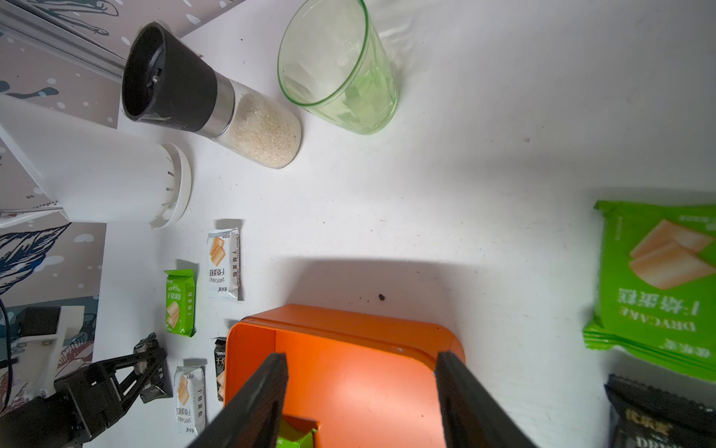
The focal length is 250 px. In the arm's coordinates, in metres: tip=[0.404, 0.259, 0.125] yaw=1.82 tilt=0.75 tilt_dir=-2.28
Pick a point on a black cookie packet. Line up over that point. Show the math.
Black cookie packet: pixel (655, 419)
Where the gripper would land: (427, 310)
Error right in the picture ≈ 0.114 m
Error up in the picture ≈ -0.035 m
Picture right, in the arm's axes = (cos(yaw), sin(yaw)) = (cos(1.82), sin(1.82)) = (-0.247, 0.969)
Picture up, in the arm's axes = (-sin(yaw), cos(yaw)) = (-0.969, -0.247)
Move = error right * picture right + error up * picture up = 0.114 * (-0.247, 0.969) + (-0.035) * (-0.969, -0.247) = (0.006, 0.119) m
New position = tip + move = (0.404, 0.259) + (0.006, 0.119) = (0.410, 0.378) m
Distance to move = sqrt(0.006^2 + 0.119^2) = 0.119 m
Lined up to begin with (within 0.02 m)? 0.119 >= 0.02, so no
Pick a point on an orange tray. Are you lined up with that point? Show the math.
Orange tray: pixel (361, 360)
Where the gripper would land: (427, 310)
Error right in the picture ≈ -0.056 m
Error up in the picture ≈ -0.043 m
Picture right, in the arm's axes = (cos(yaw), sin(yaw)) = (cos(1.82), sin(1.82)) = (-0.247, 0.969)
Picture up, in the arm's axes = (-sin(yaw), cos(yaw)) = (-0.969, -0.247)
Move = error right * picture right + error up * picture up = -0.056 * (-0.247, 0.969) + (-0.043) * (-0.969, -0.247) = (0.055, -0.044) m
New position = tip + move = (0.404, 0.259) + (0.055, -0.044) = (0.459, 0.215) m
Distance to move = sqrt(0.055^2 + (-0.044)^2) = 0.070 m
Lined up (within 0.02 m)? 0.070 >= 0.02, so no
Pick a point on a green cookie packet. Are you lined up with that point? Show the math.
Green cookie packet: pixel (180, 277)
Where the gripper would land: (427, 310)
Error right in the picture ≈ -0.324 m
Error up in the picture ≈ 0.009 m
Picture right, in the arm's axes = (cos(yaw), sin(yaw)) = (cos(1.82), sin(1.82)) = (-0.247, 0.969)
Picture up, in the arm's axes = (-sin(yaw), cos(yaw)) = (-0.969, -0.247)
Move = error right * picture right + error up * picture up = -0.324 * (-0.247, 0.969) + 0.009 * (-0.969, -0.247) = (0.071, -0.316) m
New position = tip + move = (0.404, 0.259) + (0.071, -0.316) = (0.475, -0.057) m
Distance to move = sqrt(0.071^2 + (-0.316)^2) = 0.324 m
Lined up (within 0.02 m)? 0.324 >= 0.02, so no
